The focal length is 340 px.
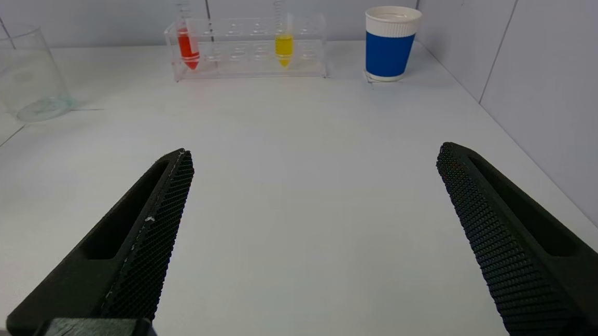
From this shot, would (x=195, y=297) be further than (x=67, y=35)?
No

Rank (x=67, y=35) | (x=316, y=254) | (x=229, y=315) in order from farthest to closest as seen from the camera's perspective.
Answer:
(x=67, y=35) → (x=316, y=254) → (x=229, y=315)

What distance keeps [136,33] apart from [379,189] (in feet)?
1.94

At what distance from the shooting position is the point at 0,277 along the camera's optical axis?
24.2 centimetres

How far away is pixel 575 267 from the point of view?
7.4 centimetres

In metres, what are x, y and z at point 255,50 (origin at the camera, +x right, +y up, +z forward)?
(-0.080, 0.216, 0.617)

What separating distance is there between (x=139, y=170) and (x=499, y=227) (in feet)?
1.10

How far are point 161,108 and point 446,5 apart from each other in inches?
18.25

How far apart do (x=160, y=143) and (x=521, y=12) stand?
1.391ft

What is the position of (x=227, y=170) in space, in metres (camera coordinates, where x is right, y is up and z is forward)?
(-0.073, -0.003, 0.342)

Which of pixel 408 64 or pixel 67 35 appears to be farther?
pixel 67 35

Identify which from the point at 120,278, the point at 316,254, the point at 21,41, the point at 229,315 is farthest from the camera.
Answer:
the point at 21,41

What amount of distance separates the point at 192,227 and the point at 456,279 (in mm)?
208

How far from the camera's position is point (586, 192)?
0.29 metres

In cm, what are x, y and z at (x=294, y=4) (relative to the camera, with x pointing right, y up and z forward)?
(-0.9, 30.8, 63.6)

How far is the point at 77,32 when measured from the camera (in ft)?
2.12

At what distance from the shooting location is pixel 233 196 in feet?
1.03

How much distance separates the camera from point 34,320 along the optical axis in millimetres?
60

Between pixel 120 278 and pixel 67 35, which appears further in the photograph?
pixel 67 35

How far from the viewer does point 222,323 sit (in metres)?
0.22

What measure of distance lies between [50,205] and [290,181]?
0.22 meters

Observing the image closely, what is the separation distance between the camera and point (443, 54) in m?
0.55

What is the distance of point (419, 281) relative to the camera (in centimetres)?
24.1
